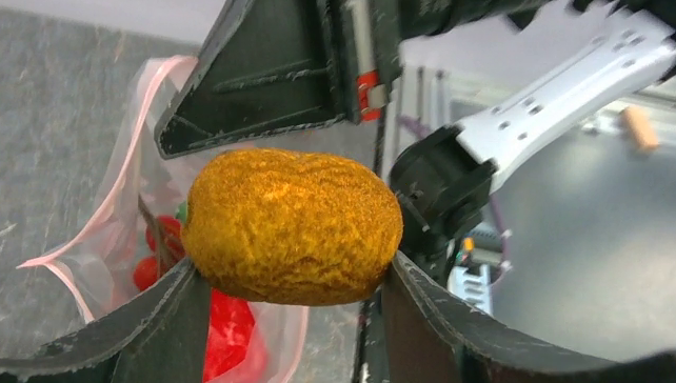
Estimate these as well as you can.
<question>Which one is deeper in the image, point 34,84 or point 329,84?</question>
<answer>point 34,84</answer>
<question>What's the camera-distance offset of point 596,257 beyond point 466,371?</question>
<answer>48.3 centimeters</answer>
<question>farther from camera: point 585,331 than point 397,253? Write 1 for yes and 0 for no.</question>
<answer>1</answer>
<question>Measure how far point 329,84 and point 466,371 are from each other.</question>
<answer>14.9 centimeters</answer>
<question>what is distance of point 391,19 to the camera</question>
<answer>17.7 centimeters</answer>
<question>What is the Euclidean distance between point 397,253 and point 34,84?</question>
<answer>61.6 centimeters</answer>
